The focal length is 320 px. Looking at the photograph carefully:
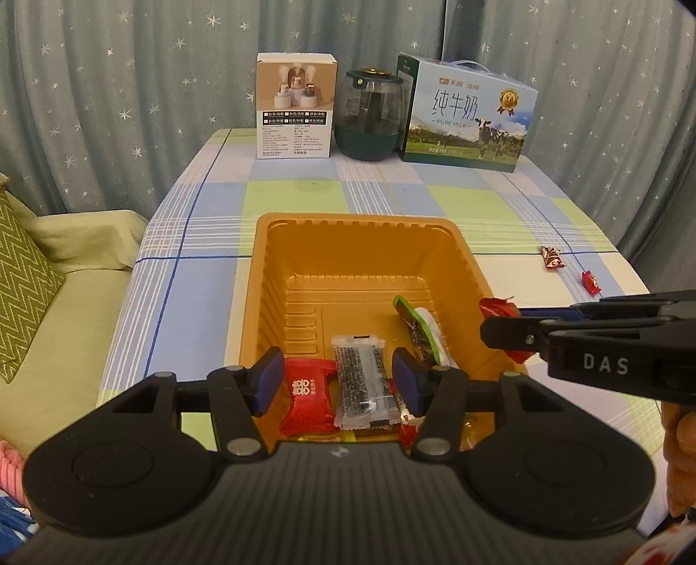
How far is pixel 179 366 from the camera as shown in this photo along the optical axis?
26.5 centimetres

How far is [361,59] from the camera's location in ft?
2.19

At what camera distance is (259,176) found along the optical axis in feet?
1.66

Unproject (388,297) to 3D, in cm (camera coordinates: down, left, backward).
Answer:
(2.4, -5.2, -34.6)

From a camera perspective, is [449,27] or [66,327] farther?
[66,327]

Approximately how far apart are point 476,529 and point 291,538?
2.9cm

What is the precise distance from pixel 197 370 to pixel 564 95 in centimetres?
106.4

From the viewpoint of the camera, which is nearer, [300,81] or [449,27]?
[300,81]

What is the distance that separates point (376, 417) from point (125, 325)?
0.865ft

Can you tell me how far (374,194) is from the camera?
491 mm

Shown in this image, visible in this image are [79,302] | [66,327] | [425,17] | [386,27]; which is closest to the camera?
[425,17]

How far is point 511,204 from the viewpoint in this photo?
52.7 centimetres

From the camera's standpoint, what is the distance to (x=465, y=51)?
615 millimetres

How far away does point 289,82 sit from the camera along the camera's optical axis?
463 mm

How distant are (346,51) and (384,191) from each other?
447 mm

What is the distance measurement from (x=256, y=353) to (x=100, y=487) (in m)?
0.18

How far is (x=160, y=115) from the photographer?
2.171 feet

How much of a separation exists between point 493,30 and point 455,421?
2.759 feet

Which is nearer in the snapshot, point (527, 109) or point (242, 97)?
point (527, 109)

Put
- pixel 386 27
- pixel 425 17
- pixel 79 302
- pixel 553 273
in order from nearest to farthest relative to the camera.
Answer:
1. pixel 553 273
2. pixel 425 17
3. pixel 386 27
4. pixel 79 302

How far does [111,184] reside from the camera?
78.7 cm

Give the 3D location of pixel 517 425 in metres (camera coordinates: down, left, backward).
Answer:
(0.035, -0.041, -0.061)

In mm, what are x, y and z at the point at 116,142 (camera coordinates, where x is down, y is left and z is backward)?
(-359, 605, -673)
